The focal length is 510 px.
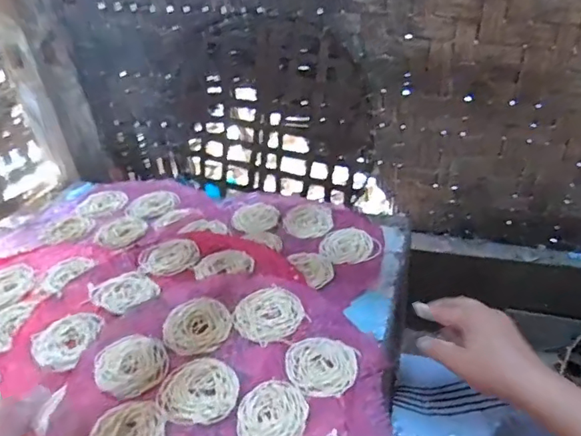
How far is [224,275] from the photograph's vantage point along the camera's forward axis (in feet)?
2.216

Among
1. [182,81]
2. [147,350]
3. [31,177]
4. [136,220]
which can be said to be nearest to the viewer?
[147,350]

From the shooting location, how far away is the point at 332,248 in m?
0.720

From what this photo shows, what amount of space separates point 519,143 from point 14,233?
2.694 feet

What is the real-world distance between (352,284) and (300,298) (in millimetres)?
79

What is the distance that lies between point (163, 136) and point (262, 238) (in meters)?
0.472

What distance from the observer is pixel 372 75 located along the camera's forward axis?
85.0 centimetres

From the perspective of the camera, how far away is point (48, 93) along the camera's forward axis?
100.6 cm

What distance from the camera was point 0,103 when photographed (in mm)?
1016

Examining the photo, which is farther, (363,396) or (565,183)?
(565,183)

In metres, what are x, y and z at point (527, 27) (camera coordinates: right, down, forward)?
(0.342, -0.274, 0.730)

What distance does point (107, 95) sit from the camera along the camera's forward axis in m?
1.076

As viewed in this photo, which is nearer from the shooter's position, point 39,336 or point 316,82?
point 39,336

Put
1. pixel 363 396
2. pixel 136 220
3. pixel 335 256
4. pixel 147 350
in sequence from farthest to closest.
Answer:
pixel 136 220
pixel 335 256
pixel 147 350
pixel 363 396

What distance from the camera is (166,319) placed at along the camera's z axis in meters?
0.608

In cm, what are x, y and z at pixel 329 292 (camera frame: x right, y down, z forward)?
(4.9, 9.4, 64.3)

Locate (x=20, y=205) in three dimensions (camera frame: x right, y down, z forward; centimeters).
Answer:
(-54.3, -2.3, 106.5)

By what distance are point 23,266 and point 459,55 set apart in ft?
2.311

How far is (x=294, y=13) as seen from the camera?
0.844 m

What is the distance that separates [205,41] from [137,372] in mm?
608

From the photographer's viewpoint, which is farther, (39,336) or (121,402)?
(39,336)

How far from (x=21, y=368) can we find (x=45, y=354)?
0.088ft

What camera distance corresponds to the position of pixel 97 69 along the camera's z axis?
3.401ft
